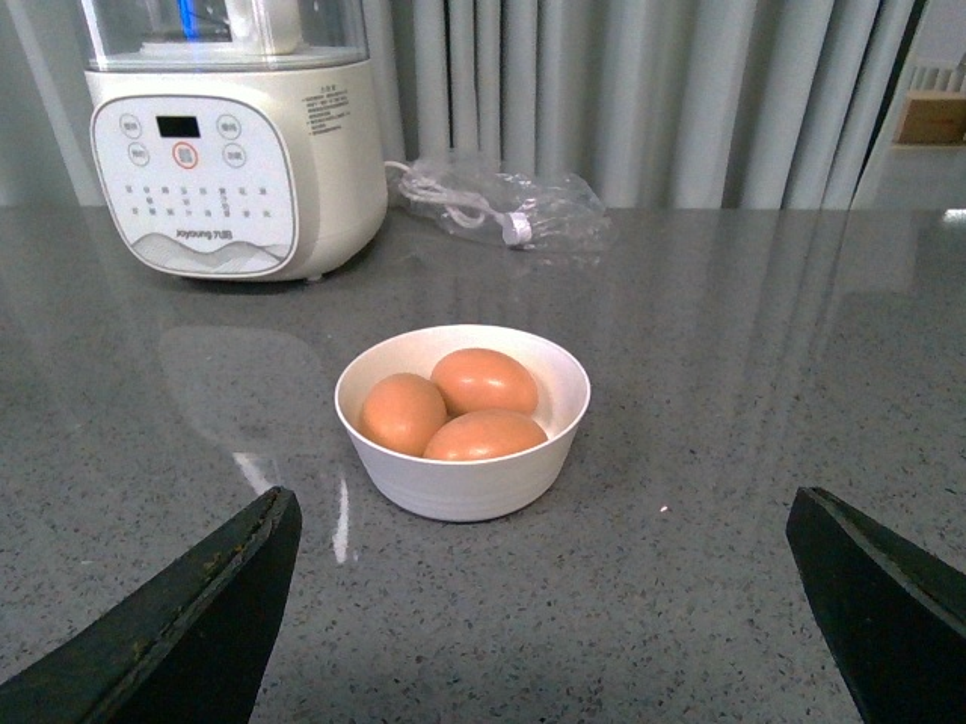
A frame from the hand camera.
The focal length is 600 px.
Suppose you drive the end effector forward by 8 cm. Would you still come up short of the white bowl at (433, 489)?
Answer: Yep.
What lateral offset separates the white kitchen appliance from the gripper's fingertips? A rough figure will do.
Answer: My estimate is 17 cm left.
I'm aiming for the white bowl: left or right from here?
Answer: I'd say left.
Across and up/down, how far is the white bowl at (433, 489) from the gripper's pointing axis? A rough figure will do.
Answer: It's 3 cm left and 9 cm down.
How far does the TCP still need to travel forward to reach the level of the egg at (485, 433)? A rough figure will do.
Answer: Approximately 13 cm.
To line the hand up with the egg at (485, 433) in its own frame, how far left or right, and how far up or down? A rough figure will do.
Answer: Go 1 cm left and 8 cm down.
